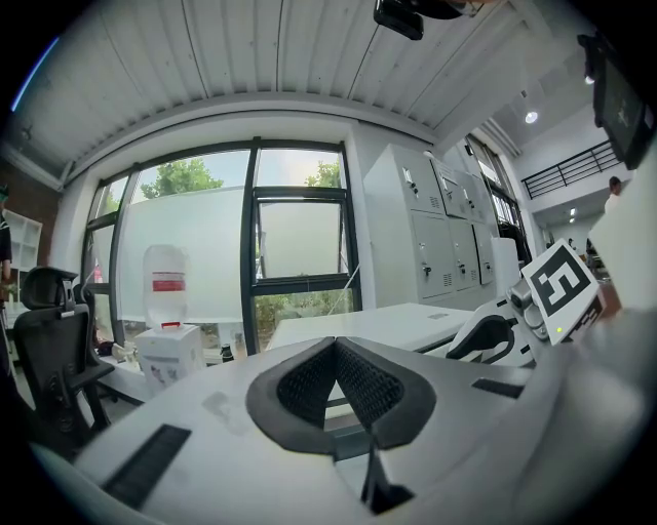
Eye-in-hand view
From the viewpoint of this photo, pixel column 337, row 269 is 144.1 cm away.
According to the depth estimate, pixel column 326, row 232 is 144.0 cm from the camera.
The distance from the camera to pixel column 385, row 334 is 24.1 cm.
